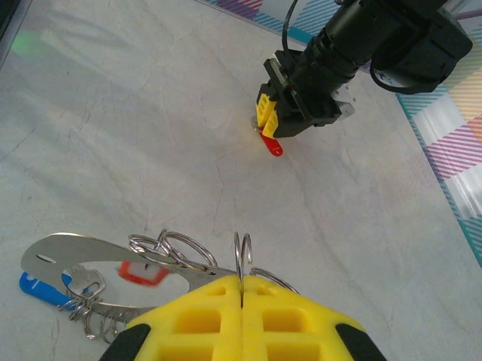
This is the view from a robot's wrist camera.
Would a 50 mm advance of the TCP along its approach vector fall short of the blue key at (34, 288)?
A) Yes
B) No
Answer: A) Yes
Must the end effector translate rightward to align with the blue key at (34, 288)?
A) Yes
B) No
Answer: B) No
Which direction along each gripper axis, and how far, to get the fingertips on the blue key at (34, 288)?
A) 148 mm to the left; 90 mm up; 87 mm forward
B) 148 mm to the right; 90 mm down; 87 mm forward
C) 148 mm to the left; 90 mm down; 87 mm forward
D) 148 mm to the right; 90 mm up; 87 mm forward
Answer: C) 148 mm to the left; 90 mm down; 87 mm forward
